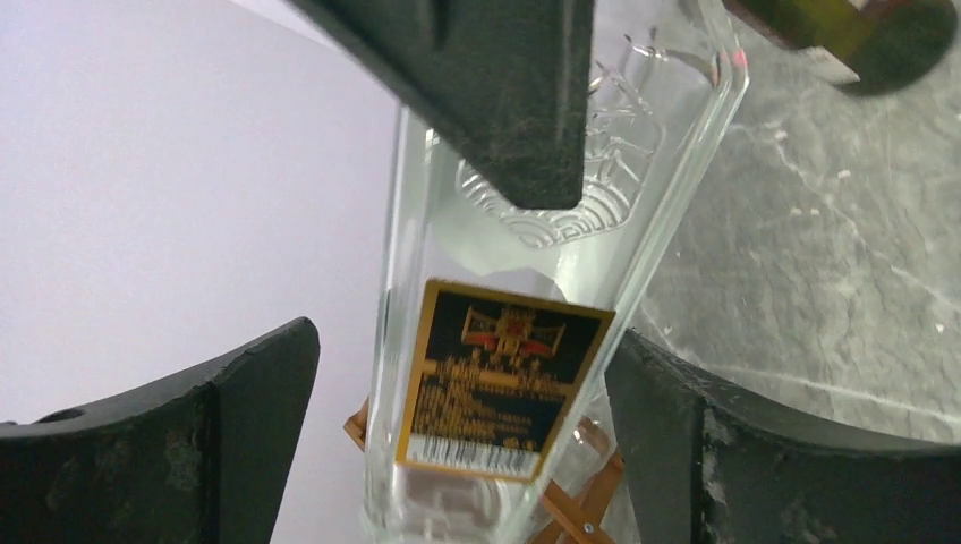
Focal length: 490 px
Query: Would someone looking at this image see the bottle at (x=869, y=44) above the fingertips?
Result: yes
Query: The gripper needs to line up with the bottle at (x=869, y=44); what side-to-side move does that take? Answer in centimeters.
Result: 25.2 right
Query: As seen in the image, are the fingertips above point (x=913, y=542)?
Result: yes
